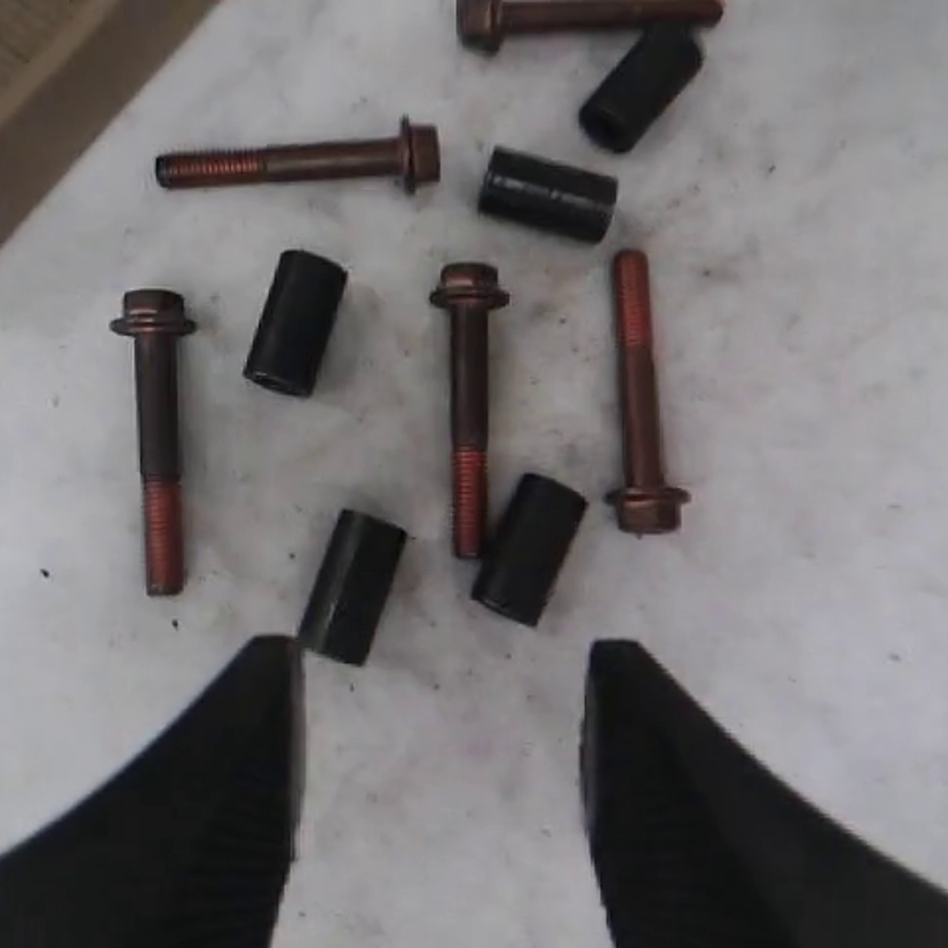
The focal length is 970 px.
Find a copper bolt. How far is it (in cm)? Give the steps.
Position in the image: (409, 157)
Opposite edges: (164, 155), (439, 155)
Apparent size = 439 - 164 = 275 px
Actual size: about 6.7 cm
Distance = focal length * actual size / apparent size = 970 * 6.7 / 275 = 23.6 cm
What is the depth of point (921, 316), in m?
0.246
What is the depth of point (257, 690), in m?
0.098
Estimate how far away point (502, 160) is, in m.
0.233
